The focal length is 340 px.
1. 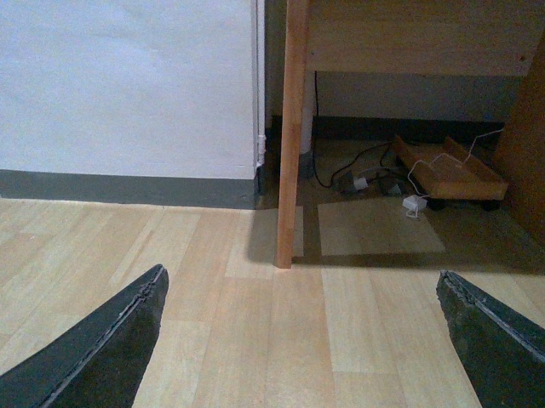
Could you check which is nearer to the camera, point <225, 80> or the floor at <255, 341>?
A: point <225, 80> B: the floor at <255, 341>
B
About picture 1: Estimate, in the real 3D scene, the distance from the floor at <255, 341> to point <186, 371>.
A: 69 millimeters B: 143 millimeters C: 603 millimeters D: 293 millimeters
B
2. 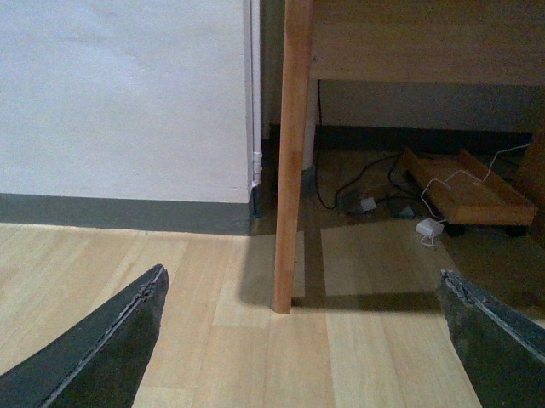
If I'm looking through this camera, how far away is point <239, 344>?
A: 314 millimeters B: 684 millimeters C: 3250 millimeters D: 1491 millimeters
B
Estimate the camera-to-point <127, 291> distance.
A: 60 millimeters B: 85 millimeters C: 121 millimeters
B
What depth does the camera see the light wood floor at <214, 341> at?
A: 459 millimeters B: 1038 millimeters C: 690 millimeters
C
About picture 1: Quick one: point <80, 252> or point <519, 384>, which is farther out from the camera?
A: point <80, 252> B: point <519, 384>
A
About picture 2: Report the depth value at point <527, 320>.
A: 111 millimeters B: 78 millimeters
B
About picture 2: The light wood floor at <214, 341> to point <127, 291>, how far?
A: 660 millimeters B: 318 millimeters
A
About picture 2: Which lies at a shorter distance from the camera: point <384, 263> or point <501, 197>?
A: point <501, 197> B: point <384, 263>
B
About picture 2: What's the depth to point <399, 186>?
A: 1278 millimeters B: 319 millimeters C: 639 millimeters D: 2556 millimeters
A
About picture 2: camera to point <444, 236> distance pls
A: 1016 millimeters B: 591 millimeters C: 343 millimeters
A
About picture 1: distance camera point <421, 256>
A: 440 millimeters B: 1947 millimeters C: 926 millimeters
C
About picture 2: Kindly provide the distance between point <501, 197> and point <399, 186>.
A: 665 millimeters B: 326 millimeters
B
